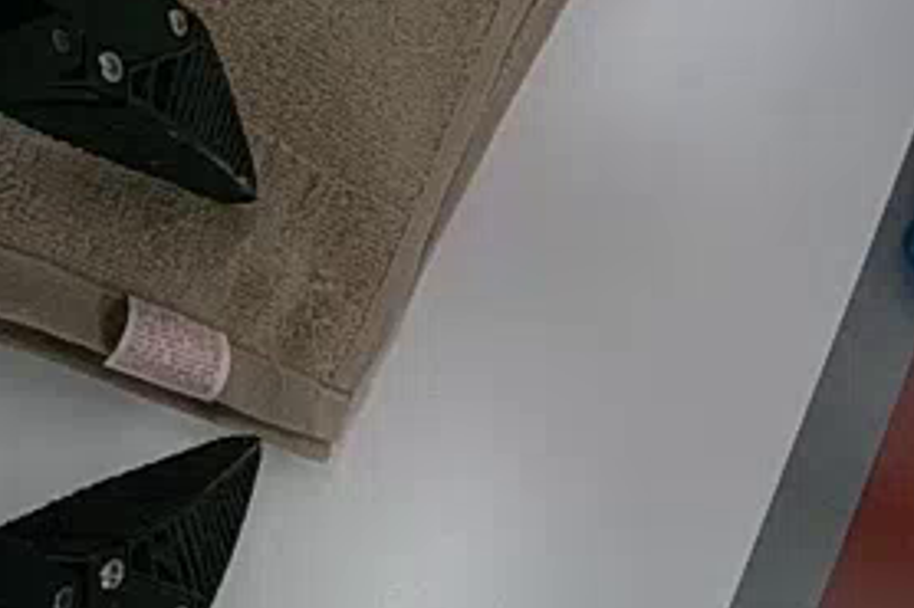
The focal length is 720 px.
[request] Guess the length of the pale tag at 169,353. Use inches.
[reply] 1.0
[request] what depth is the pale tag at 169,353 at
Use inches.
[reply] 6.9
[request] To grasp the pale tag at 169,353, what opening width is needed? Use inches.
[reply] 0.7
